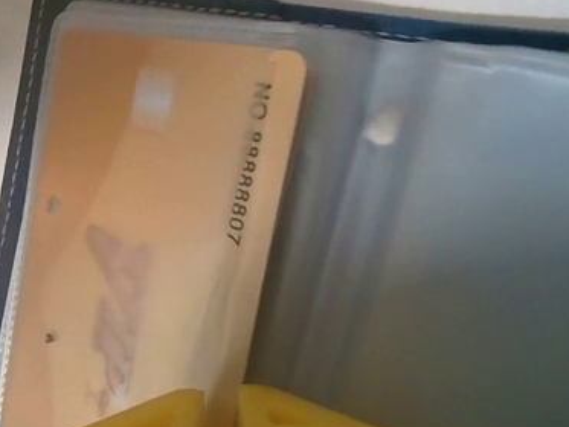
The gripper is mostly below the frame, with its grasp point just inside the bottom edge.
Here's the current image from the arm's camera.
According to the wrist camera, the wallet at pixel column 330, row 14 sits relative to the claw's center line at 0.055 m up.
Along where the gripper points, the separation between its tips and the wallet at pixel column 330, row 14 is 0.035 m.
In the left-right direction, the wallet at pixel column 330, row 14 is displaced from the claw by 0.018 m to the right.
